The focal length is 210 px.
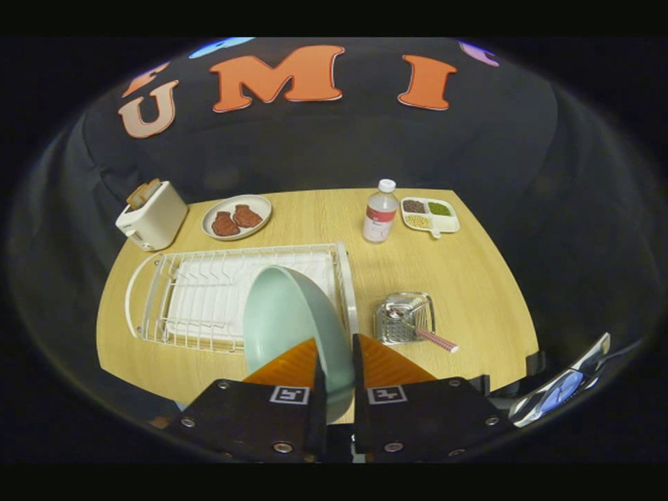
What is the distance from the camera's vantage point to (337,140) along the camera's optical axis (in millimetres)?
525

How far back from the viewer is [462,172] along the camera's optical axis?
1.954 ft

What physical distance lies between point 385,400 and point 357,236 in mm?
436

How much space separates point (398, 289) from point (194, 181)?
2.220 ft

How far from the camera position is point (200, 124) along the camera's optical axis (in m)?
0.42

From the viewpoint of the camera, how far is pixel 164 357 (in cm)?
28.9

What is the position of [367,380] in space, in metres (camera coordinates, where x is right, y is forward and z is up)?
(0.016, 0.083, -0.060)

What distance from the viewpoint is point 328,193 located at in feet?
1.92

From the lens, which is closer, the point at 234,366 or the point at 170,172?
the point at 234,366

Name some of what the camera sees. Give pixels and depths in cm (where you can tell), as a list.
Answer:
- toaster (152,216): 37.4 cm
- white rack (188,291): 38.1 cm
- wooden table (474,278): 41.3 cm
- spoon (431,337)
- bottle (381,212): 39.8 cm
- small metal basket (407,314): 35.3 cm

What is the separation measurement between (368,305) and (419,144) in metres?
0.48

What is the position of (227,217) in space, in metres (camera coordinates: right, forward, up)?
(-0.278, 0.502, 0.090)

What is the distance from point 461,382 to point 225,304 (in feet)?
1.37

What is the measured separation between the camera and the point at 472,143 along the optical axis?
503mm

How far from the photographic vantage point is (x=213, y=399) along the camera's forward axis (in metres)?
0.06

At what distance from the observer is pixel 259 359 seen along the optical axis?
202mm

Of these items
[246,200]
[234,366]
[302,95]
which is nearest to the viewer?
[234,366]

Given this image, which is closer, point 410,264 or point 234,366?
point 234,366
